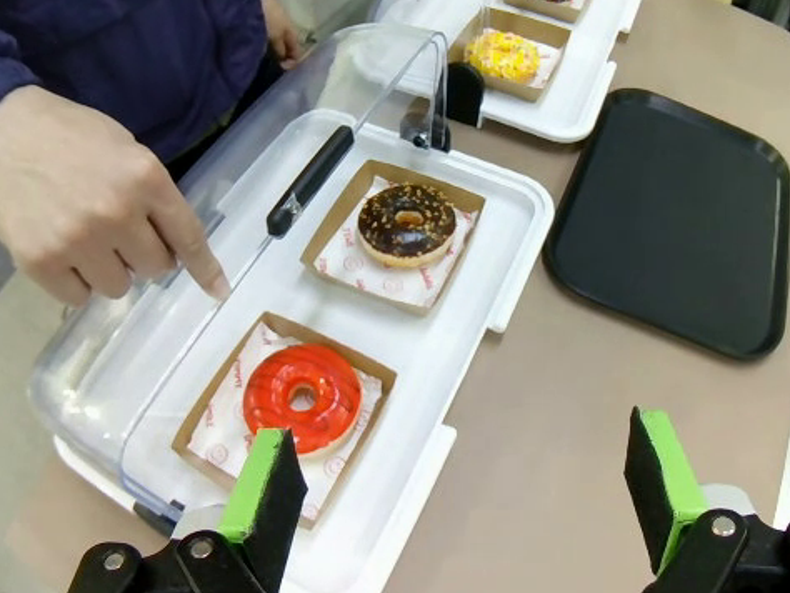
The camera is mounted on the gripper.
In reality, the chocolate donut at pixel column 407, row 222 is 9.2 cm wide.
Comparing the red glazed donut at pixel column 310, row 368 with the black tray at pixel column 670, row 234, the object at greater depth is the black tray.
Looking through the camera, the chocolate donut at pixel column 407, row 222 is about 57.4 cm away.
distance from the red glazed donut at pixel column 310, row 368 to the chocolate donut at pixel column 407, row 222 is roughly 17.6 cm
